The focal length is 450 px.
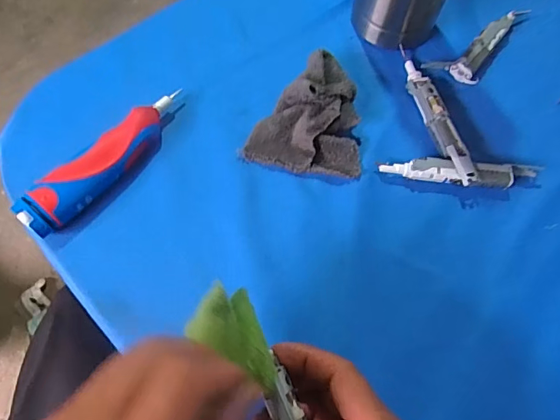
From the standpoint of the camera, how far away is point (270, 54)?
41.4 centimetres

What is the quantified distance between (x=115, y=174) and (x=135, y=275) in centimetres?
8.0

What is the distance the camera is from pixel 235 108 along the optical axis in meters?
0.39

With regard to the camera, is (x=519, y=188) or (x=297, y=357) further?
(x=519, y=188)

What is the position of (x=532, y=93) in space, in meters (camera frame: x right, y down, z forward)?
(0.233, -0.107, 0.417)

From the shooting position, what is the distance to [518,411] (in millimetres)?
310

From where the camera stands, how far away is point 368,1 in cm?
41.1

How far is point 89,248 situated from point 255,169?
0.14 metres

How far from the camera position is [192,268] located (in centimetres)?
33.9

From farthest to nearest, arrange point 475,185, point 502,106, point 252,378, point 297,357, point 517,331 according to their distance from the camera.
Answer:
1. point 502,106
2. point 475,185
3. point 517,331
4. point 297,357
5. point 252,378

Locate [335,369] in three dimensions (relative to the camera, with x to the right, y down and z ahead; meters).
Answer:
(0.031, 0.090, 0.256)

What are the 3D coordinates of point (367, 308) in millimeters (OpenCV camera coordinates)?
(63, 72, 329)

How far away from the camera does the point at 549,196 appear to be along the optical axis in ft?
1.24

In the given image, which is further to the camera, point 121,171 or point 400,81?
point 400,81

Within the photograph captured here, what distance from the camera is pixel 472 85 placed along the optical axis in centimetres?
41.8

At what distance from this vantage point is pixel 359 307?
1.080 feet

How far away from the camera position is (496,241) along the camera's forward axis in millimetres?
361

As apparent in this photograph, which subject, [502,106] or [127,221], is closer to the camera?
[127,221]

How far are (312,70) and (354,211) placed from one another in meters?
0.12

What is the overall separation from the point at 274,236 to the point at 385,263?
87 mm

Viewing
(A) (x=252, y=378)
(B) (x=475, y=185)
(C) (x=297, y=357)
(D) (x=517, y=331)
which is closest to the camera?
(A) (x=252, y=378)

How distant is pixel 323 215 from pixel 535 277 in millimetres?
169

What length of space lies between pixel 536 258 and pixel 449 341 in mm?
102
